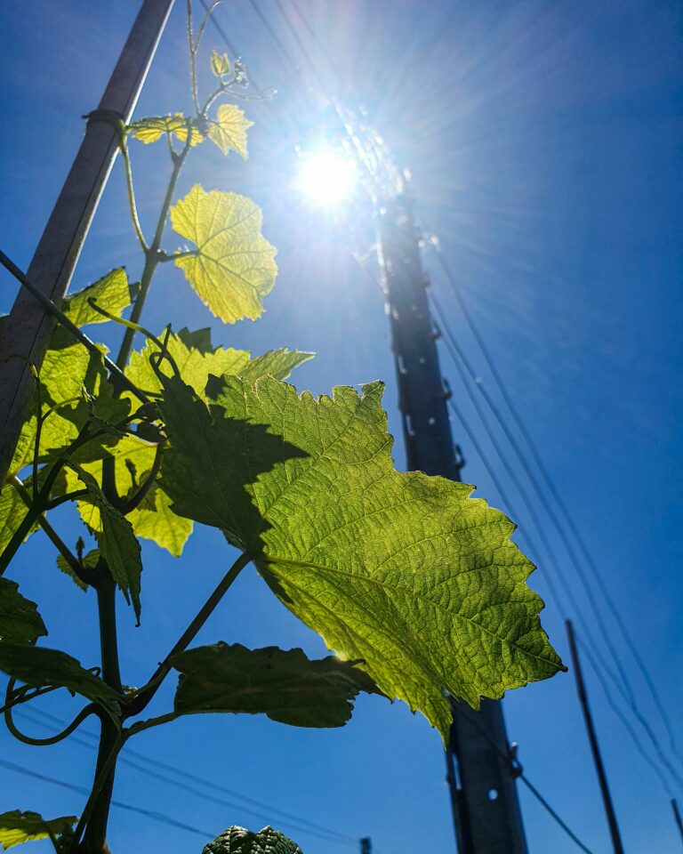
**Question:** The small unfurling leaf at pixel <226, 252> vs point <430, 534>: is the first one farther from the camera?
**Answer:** yes

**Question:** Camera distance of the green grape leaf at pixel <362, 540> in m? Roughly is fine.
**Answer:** 0.26

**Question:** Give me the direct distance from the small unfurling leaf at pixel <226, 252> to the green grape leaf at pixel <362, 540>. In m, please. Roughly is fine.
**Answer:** 0.15

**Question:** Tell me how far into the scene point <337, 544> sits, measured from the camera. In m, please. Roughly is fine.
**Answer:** 0.26

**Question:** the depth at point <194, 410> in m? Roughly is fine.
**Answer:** 0.24

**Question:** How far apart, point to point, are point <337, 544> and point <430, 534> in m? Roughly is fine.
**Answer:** 0.03

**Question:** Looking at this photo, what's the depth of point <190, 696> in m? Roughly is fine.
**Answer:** 0.23

